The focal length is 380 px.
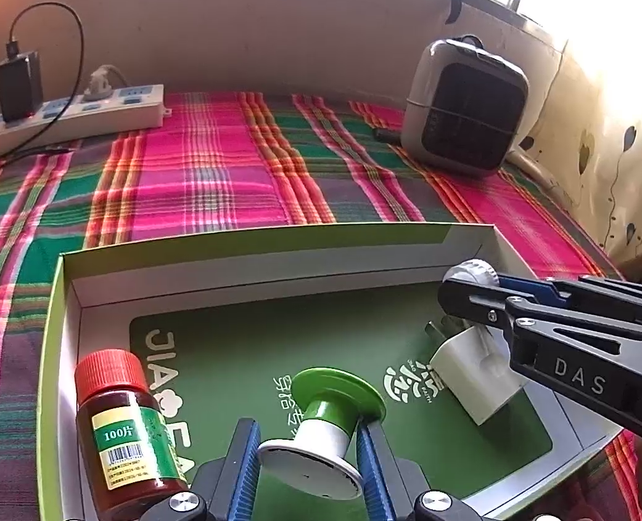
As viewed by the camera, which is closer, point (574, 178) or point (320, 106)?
point (320, 106)

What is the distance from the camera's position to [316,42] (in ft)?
1.492

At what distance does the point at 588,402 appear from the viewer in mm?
90

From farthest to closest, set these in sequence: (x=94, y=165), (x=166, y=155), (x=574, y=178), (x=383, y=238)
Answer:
(x=574, y=178) → (x=166, y=155) → (x=94, y=165) → (x=383, y=238)

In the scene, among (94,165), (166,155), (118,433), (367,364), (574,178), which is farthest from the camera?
(574,178)

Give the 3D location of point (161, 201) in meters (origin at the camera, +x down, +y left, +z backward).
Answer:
(-0.041, 0.102, -0.231)

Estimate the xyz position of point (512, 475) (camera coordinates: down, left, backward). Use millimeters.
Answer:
(93, -90, -137)

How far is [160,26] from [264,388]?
0.478 metres

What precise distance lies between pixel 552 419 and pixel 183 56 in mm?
538

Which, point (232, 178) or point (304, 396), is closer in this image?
point (304, 396)

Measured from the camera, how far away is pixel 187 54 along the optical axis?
43.0cm

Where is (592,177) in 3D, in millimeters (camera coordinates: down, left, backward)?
(-149, -412, -466)

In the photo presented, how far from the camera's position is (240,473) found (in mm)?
82

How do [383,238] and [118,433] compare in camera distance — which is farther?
[383,238]

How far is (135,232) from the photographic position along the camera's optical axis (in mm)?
206

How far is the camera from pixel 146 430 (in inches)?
3.82

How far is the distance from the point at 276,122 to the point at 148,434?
343mm

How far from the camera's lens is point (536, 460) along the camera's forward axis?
0.144m

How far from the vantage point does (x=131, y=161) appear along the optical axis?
0.270 meters

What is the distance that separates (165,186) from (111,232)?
56mm

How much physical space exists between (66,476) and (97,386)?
0.034 meters

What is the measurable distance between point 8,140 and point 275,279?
31.0cm

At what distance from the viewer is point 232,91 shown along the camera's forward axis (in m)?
0.438
